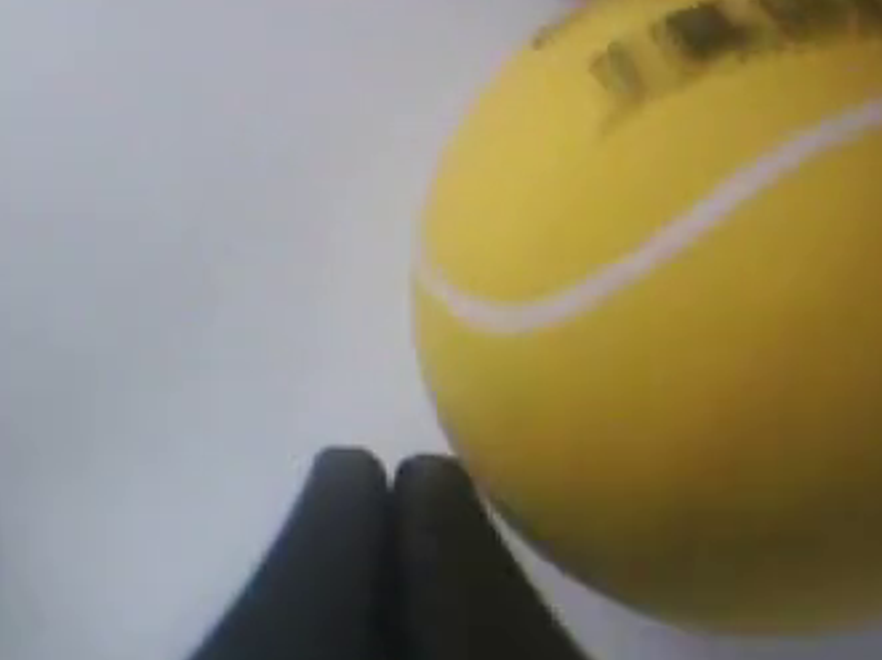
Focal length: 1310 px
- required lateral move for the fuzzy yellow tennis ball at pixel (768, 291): right
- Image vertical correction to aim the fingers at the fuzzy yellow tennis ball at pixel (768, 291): up
